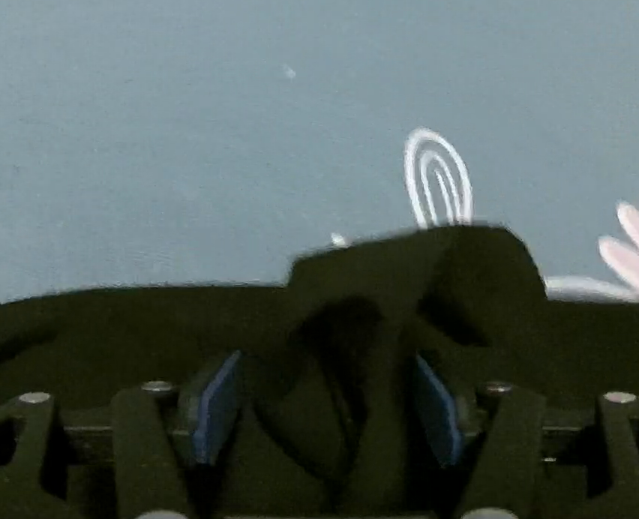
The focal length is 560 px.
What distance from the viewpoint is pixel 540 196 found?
0.228 m

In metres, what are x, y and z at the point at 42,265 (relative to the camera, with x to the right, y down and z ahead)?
(-0.100, 0.003, 0.186)

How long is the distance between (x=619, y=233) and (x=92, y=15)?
0.262 metres

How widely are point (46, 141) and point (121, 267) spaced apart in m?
0.064

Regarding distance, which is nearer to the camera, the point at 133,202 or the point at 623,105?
the point at 133,202

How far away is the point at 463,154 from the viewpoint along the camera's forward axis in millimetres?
228

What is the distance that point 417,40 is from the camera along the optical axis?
246 millimetres

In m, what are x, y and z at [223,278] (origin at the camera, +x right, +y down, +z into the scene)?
(-0.033, 0.007, 0.194)

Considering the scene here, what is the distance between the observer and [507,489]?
69 mm

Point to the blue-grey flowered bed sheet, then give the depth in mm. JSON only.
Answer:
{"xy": [257, 24], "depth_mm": 234}

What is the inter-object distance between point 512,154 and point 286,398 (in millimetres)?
147

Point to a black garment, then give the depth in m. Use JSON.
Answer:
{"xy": [32, 346], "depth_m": 0.156}

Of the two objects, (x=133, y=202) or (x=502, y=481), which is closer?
(x=502, y=481)

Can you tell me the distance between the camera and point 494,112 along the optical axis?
0.239 metres

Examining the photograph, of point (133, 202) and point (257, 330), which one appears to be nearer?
point (257, 330)

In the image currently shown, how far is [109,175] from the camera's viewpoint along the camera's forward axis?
0.658ft

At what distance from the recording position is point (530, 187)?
229mm

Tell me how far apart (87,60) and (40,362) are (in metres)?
0.133

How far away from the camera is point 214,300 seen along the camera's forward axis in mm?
174
